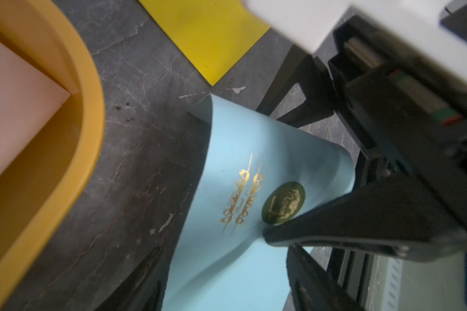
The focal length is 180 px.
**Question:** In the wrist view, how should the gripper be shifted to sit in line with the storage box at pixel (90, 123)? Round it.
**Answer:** Centering the claw on the storage box at pixel (90, 123) means moving it 2 inches to the left and 3 inches up.

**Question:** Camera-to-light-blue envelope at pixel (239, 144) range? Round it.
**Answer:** The distance from the camera to the light-blue envelope at pixel (239, 144) is 3 inches.

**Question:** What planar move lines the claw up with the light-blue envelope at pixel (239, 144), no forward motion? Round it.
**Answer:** The horizontal and vertical correction to target the light-blue envelope at pixel (239, 144) is 0 inches to the right and 2 inches up.

